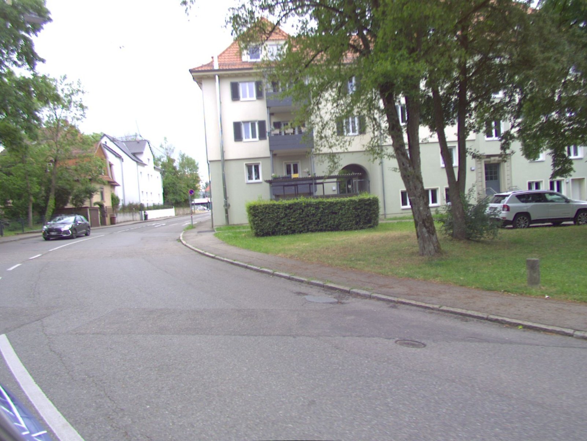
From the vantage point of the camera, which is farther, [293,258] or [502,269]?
[293,258]

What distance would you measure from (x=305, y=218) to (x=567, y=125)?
445 inches

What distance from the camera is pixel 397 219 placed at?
79.9 feet

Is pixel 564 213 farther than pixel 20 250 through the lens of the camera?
No

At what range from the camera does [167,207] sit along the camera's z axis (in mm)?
66158

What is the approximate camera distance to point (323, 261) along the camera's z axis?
1086cm

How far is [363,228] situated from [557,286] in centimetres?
1158

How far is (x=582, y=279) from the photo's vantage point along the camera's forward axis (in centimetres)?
675

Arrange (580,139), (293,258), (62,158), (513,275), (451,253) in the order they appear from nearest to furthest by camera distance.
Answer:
1. (513,275)
2. (451,253)
3. (293,258)
4. (580,139)
5. (62,158)

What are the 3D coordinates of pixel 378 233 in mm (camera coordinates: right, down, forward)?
(3895, 583, 16600)

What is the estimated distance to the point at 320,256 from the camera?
1169 cm

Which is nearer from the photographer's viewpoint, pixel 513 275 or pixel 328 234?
pixel 513 275

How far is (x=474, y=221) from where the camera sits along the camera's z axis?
11820 millimetres

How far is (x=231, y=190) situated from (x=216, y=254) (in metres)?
13.6

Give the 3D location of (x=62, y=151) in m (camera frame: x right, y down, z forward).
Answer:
(-20.92, -6.01, 33.49)

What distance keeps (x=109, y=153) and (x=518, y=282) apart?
5737 centimetres

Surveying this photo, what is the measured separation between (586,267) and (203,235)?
1937 centimetres

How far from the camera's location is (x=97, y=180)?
3595 centimetres

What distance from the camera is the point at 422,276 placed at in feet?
26.8

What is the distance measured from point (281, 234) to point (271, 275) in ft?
26.6

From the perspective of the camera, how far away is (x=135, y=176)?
55601 millimetres

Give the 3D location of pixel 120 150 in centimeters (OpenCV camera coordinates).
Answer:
(-2604, -1016, 5543)

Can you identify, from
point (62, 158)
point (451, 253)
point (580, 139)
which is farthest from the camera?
point (62, 158)
